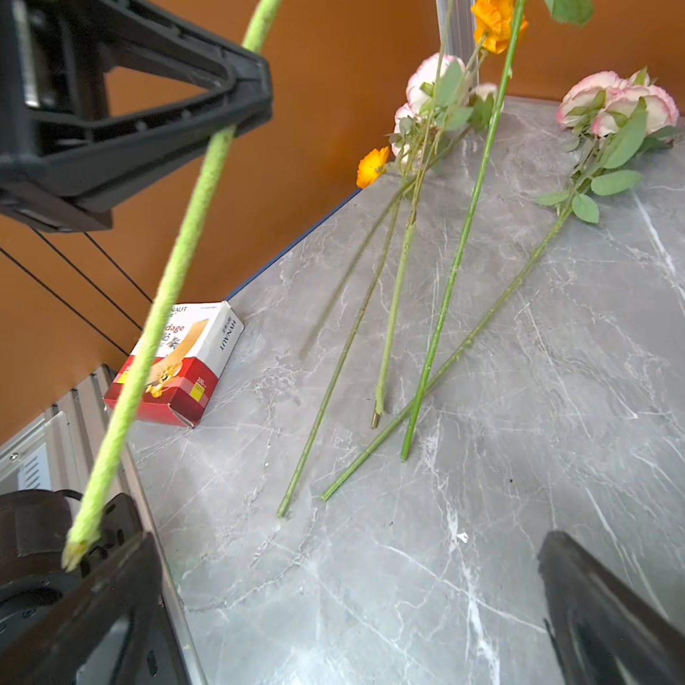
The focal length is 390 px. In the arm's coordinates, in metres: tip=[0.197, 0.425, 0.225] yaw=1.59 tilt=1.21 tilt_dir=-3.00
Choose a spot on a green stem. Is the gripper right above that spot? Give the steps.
Green stem: at (410, 434)
Going straight down, the gripper lands at: (454, 637)
Offset right in the picture ≈ -0.012 m
Offset up in the picture ≈ 0.131 m
Picture right, in the arm's axes = (cos(yaw), sin(yaw)) = (cos(1.59), sin(1.59)) = (-0.019, 1.000)
Picture up, in the arm's axes = (-sin(yaw), cos(yaw)) = (-1.000, -0.019)
Move = offset right × picture right + offset up × picture up = -0.012 × (-0.019, 1.000) + 0.131 × (-1.000, -0.019) = (-0.131, -0.014) m
Target = tip + move = (0.197, 0.425) + (-0.131, -0.014) = (0.066, 0.411) m
Distance to move = √((-0.131)² + (-0.014)²) = 0.132 m
Lined up (within 0.02 m)? 0.132 ≥ 0.02, so no
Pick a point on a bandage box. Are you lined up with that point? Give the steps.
Bandage box: at (204, 329)
Going straight down, the gripper lands at: (454, 637)
Offset right in the picture ≈ -0.226 m
Offset up in the picture ≈ 0.271 m
Picture right, in the arm's axes = (cos(yaw), sin(yaw)) = (cos(1.59), sin(1.59)) = (-0.019, 1.000)
Picture up, in the arm's axes = (-sin(yaw), cos(yaw)) = (-1.000, -0.019)
Move = offset right × picture right + offset up × picture up = -0.226 × (-0.019, 1.000) + 0.271 × (-1.000, -0.019) = (-0.267, -0.231) m
Target = tip + move = (0.197, 0.425) + (-0.267, -0.231) = (-0.070, 0.194) m
Distance to move = √((-0.267)² + (-0.231)²) = 0.353 m
Lined up (within 0.02 m)? 0.353 ≥ 0.02, so no
